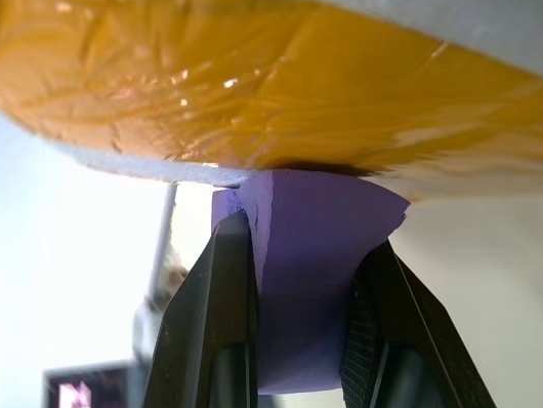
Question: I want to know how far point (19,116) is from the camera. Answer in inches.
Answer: Approx. 2.5 in.

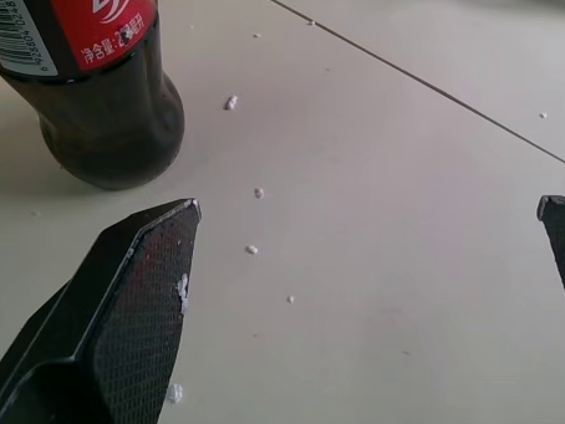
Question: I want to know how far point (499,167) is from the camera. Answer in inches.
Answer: Approx. 8.8 in.

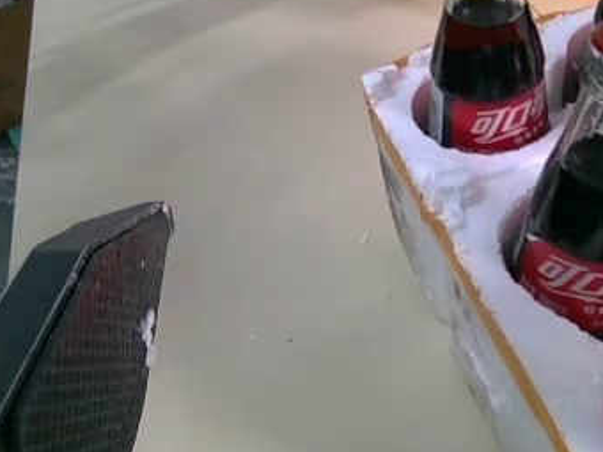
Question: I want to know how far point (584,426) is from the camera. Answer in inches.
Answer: Approx. 7.5 in.

